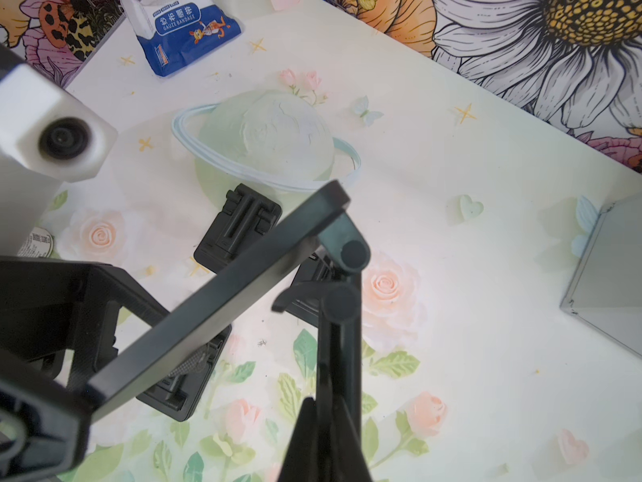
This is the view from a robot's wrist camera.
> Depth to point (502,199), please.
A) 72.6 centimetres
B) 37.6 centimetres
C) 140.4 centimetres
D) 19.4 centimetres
B)
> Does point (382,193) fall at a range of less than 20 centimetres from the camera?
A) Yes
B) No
B)
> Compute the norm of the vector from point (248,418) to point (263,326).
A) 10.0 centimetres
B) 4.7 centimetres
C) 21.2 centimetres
A)
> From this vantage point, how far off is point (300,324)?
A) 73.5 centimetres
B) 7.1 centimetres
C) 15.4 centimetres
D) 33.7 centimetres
D)
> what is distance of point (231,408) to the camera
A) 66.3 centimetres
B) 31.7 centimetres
B)
